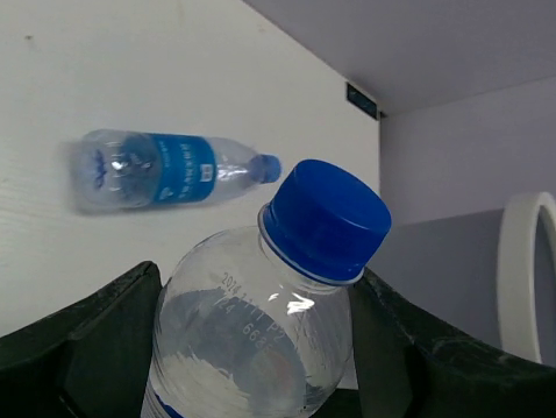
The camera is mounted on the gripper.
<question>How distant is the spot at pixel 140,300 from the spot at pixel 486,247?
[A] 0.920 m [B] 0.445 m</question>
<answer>B</answer>
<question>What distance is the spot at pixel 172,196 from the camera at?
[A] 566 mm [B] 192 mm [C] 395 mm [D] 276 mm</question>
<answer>C</answer>
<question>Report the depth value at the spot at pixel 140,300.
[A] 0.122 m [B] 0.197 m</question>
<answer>A</answer>
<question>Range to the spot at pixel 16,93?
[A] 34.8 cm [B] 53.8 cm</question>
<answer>A</answer>
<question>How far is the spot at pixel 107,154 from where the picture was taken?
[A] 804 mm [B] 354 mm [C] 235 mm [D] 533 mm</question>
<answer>B</answer>
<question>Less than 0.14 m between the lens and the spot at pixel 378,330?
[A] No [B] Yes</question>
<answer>B</answer>
